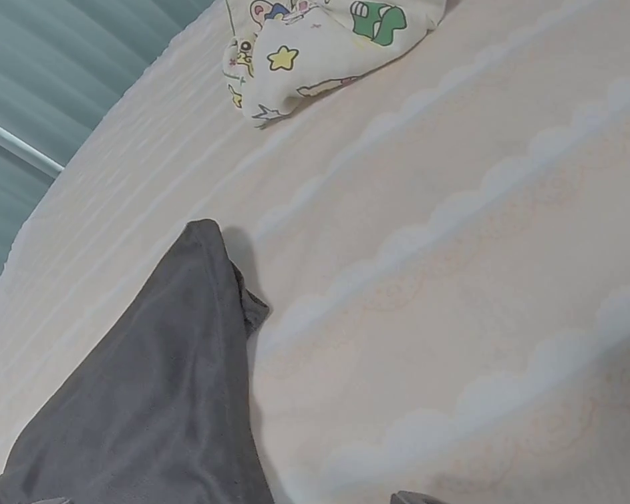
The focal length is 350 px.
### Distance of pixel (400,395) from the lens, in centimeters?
12.7

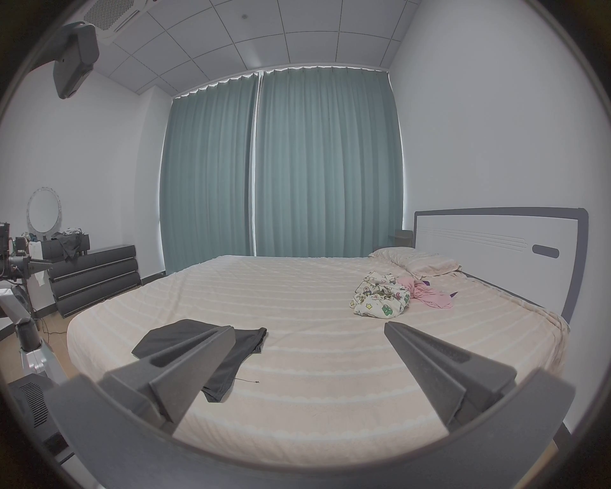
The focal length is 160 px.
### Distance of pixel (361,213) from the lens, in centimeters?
183.4

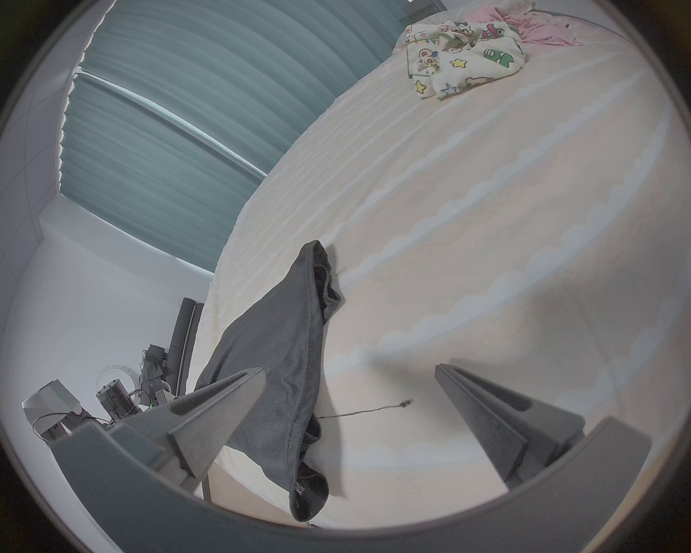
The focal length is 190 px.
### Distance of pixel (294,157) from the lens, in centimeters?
70.8

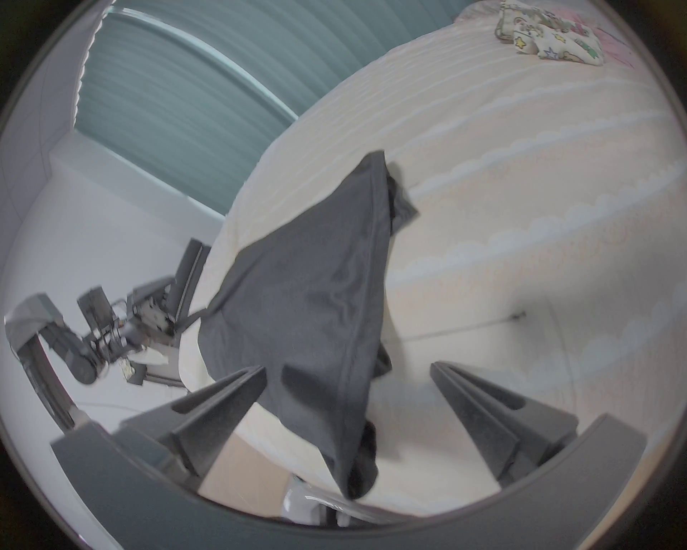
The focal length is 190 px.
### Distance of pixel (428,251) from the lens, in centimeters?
11.8

